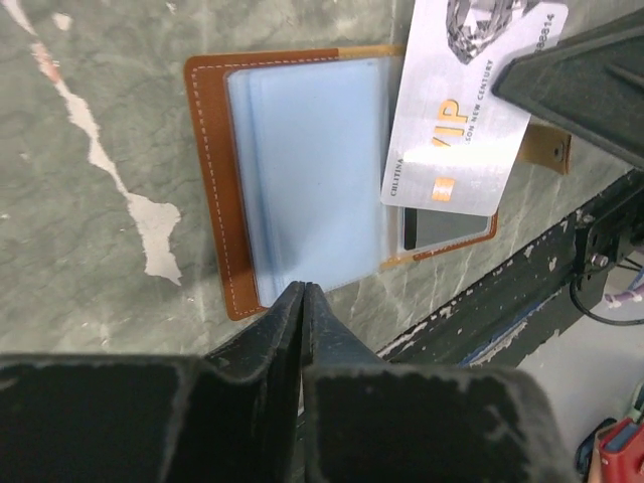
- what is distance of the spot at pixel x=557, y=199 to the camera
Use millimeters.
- 275 mm.
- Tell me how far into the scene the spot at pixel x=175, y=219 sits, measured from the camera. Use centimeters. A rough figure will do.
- 15 cm.
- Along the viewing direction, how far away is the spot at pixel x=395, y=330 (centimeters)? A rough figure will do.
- 23 cm.
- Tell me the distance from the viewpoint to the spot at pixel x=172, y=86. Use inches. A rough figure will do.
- 5 in.
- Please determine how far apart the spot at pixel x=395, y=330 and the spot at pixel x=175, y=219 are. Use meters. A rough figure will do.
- 0.15 m.
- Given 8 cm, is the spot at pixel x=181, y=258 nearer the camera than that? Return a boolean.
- False
